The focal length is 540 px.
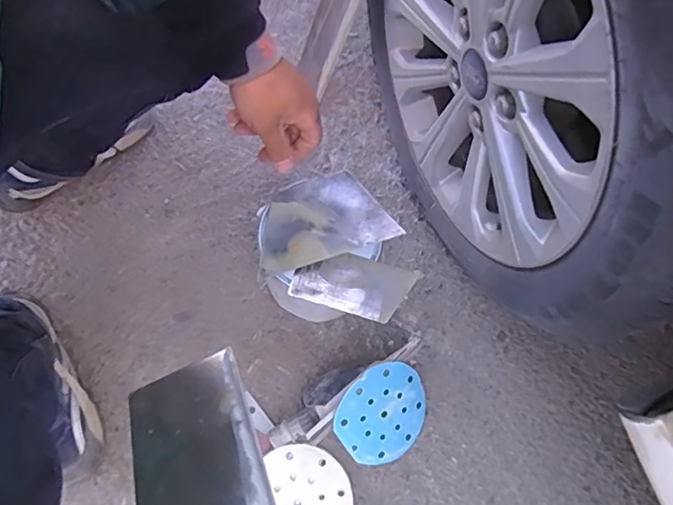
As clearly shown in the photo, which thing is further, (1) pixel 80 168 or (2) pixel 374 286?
(1) pixel 80 168

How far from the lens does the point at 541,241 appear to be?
56.3 cm

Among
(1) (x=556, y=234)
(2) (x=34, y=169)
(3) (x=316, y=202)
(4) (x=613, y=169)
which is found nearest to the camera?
(4) (x=613, y=169)

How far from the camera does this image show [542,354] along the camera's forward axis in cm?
79.0

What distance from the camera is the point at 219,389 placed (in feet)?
1.345

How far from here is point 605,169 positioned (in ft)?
1.393

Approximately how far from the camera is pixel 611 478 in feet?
2.446

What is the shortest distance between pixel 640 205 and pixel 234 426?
1.097ft

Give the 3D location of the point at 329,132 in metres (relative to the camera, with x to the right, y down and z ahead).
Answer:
(-0.012, -0.203, 0.910)

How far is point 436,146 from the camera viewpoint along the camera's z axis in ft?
2.442

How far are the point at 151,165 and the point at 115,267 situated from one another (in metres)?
0.178

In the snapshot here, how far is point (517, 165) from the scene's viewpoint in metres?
0.578

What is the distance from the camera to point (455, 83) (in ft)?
2.136

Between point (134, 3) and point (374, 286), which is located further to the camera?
point (374, 286)

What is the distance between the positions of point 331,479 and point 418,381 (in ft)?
0.581

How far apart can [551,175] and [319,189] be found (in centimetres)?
28.4

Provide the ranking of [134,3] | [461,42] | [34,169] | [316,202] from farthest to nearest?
[34,169] > [316,202] > [461,42] > [134,3]

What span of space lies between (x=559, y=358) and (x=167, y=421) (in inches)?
23.69

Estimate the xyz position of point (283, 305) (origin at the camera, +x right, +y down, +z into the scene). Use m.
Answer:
(-0.079, 0.080, 0.804)

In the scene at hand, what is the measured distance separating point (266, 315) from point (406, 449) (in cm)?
27.4

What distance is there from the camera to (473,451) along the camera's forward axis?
0.747 meters

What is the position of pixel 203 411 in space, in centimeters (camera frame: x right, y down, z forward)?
(-9.9, 11.8, 39.8)

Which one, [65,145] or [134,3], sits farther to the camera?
[65,145]
